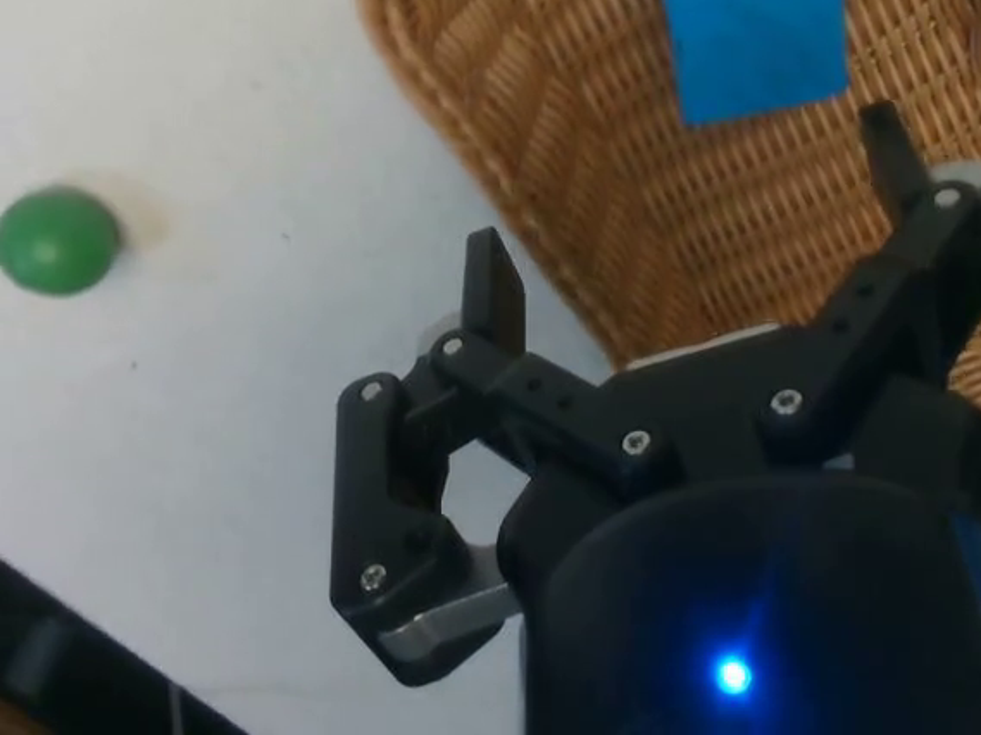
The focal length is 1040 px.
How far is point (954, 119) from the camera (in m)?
0.375
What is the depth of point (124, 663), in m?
0.662
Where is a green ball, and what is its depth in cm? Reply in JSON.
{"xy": [56, 242], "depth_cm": 40.7}
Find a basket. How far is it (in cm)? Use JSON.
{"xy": [518, 114], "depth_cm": 35.0}
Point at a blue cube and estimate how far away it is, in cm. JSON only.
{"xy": [752, 11], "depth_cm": 29.7}
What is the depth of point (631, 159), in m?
0.390
